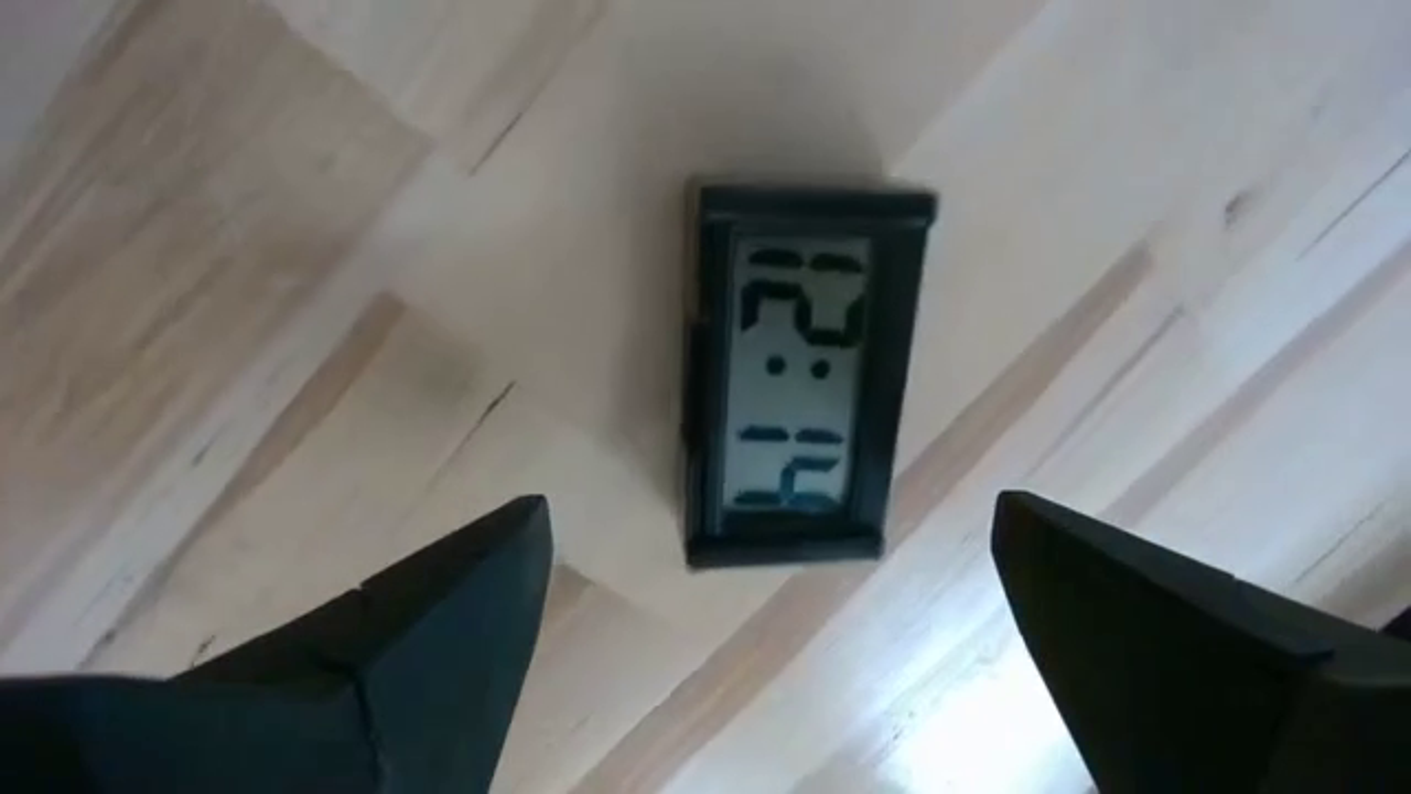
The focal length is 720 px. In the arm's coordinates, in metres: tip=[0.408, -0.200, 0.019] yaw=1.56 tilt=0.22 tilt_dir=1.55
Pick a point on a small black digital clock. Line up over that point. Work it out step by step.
Small black digital clock: pixel (799, 378)
Going straight down, the gripper lands at: (775, 495)
Offset right in the image ~ 0.004 m
Offset up in the image ~ 0.019 m
Image right, in the arm's axes = (cos(yaw), sin(yaw)) = (cos(1.56), sin(1.56)) = (0.011, 1.000)
Image up, in the arm's axes = (-sin(yaw), cos(yaw)) = (-1.000, 0.011)
Move = offset right * image right + offset up * image up = 0.004 * (0.011, 1.000) + 0.019 * (-1.000, 0.011) = (-0.019, 0.004) m
Goal = tip + move = (0.408, -0.200) + (-0.019, 0.004) = (0.389, -0.196) m
Distance to move = sqrt((-0.019)**2 + 0.004**2) = 0.019 m
Lined up before the move (within 0.02 m)? 0.019 < 0.02, so yes
